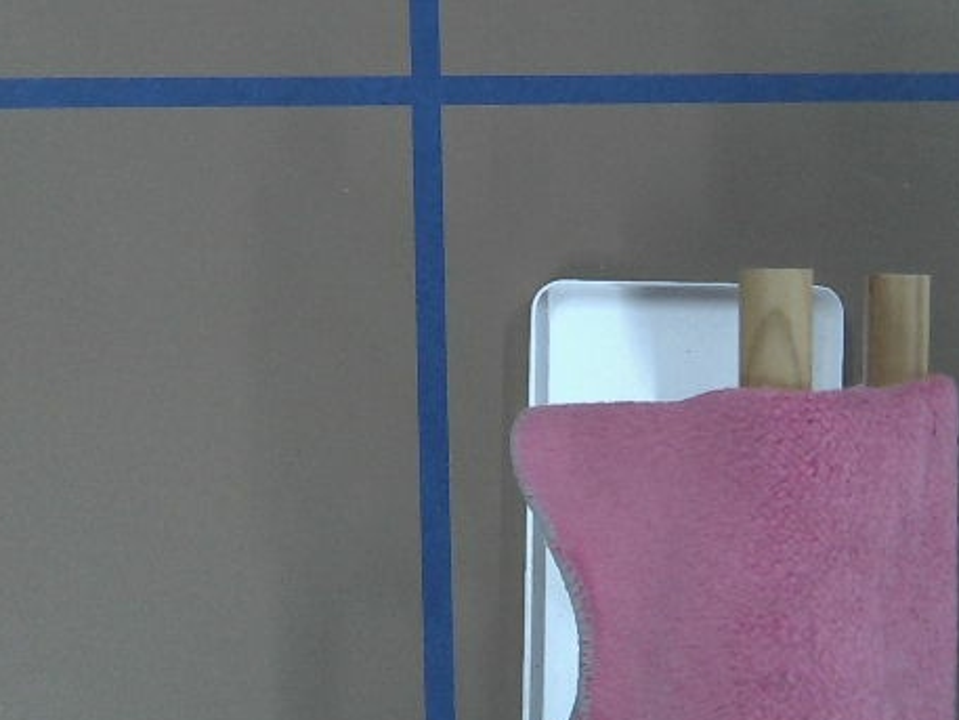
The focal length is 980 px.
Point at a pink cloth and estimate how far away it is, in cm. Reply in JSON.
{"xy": [756, 542], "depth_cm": 19.6}
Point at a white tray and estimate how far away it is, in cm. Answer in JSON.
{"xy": [605, 339], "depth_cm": 33.6}
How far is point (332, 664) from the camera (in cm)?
32.9
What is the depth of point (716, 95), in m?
0.341
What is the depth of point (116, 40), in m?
0.328
